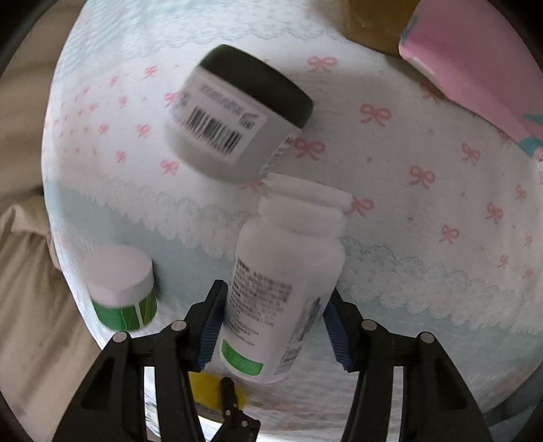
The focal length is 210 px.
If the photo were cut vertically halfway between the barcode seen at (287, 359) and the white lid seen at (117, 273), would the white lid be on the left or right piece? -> left
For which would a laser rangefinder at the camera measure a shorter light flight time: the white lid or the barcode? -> the barcode
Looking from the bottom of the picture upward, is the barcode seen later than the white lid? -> no
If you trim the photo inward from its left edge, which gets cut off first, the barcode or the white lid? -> the white lid
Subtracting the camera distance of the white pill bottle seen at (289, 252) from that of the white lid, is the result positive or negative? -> positive
